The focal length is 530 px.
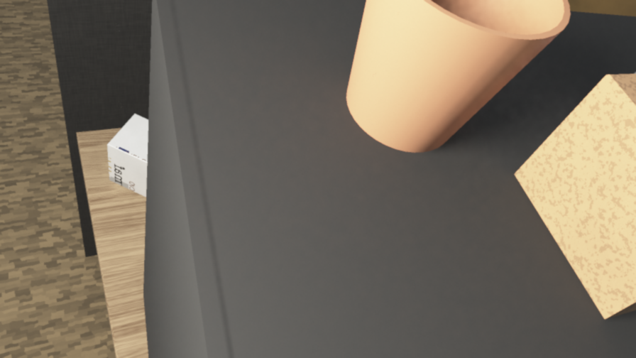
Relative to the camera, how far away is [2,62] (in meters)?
1.84

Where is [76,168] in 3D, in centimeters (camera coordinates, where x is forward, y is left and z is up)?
(119.3, 54.7, 2.3)

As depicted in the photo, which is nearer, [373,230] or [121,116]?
[373,230]

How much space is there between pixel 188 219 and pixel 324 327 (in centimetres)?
7.2

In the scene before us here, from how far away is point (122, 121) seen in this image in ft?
3.69

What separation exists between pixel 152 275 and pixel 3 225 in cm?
127.4

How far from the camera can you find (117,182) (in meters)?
0.74

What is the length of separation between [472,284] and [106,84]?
951 millimetres

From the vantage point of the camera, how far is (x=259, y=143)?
25.9cm

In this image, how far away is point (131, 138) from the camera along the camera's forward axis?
2.287 ft

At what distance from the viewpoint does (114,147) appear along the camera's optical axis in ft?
2.24

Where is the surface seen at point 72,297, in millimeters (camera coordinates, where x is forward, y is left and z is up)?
(1436, 668, -322)

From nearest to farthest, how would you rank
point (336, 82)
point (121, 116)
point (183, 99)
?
point (183, 99) → point (336, 82) → point (121, 116)

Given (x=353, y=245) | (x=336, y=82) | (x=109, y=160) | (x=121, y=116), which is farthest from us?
(x=121, y=116)

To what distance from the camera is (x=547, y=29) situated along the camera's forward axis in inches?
9.45

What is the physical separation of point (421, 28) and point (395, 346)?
0.428 ft

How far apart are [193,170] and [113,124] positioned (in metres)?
0.97

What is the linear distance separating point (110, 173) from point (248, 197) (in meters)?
0.55

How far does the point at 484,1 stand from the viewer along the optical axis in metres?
0.28

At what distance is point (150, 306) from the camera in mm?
529

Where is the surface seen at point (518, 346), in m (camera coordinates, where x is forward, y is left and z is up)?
(0.230, -0.087, -0.073)

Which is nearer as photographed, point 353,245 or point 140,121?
point 353,245

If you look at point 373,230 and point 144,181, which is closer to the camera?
point 373,230
